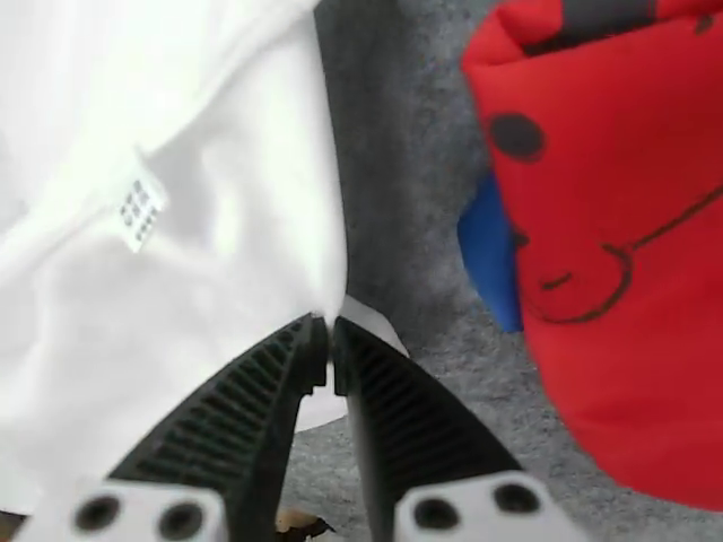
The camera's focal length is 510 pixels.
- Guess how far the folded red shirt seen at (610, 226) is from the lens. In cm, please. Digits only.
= 9.7
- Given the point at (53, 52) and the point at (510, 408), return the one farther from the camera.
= point at (510, 408)
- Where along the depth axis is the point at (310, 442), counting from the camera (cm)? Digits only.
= 21.7
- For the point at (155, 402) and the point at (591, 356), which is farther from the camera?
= point at (155, 402)
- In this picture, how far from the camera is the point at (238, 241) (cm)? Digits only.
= 15.3
